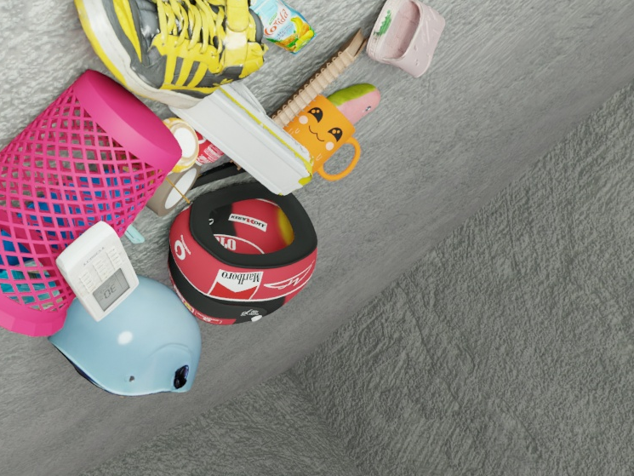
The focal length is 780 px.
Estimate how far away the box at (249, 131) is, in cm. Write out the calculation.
Edge pixels: (206, 96), (310, 180)
True span ~ 15.9 cm
Apparent span = sqrt((310 - 206)**2 + (180 - 96)**2) = 134 px
Depth = focal length * true span / apparent span = 780 * 15.9 / 134 = 92.6 cm
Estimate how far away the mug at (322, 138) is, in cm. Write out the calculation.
Edge pixels: (298, 112), (351, 171)
True span ~ 10.9 cm
Apparent span = sqrt((351 - 298)**2 + (171 - 112)**2) = 79 px
Depth = focal length * true span / apparent span = 780 * 10.9 / 79 = 107.6 cm
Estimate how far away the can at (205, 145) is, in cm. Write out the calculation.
Edge pixels: (251, 92), (197, 165)
True span ~ 11.4 cm
Apparent span = sqrt((251 - 197)**2 + (165 - 92)**2) = 91 px
Depth = focal length * true span / apparent span = 780 * 11.4 / 91 = 97.7 cm
